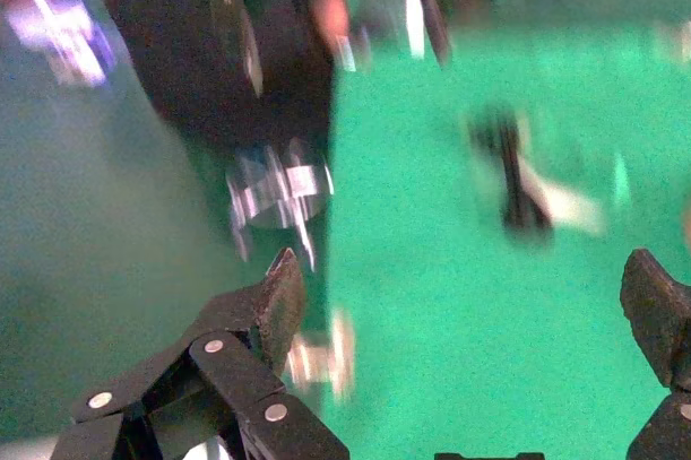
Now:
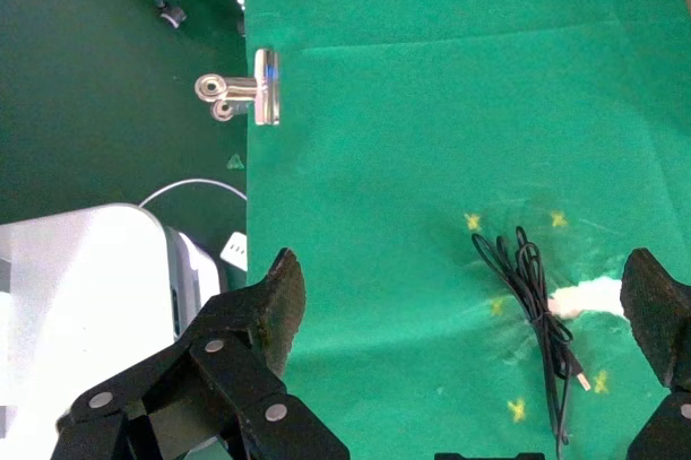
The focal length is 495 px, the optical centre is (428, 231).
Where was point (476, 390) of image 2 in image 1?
out of view
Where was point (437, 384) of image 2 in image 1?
out of view
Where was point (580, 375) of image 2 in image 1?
out of view
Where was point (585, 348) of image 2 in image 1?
out of view
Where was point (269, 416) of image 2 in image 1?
on the gripper
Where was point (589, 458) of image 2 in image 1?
out of view
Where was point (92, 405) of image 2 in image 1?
on the gripper
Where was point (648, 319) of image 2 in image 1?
on the gripper
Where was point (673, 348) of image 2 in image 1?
on the gripper
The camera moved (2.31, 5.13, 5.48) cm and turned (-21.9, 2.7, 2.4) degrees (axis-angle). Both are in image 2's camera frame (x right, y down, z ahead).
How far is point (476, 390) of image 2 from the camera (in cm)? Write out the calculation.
Same point in image 1: out of view, so can't triangulate
Depth by eye ~ 34.7 cm
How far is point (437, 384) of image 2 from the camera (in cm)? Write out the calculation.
Same point in image 1: out of view, so can't triangulate
Depth by eye ~ 34.7 cm
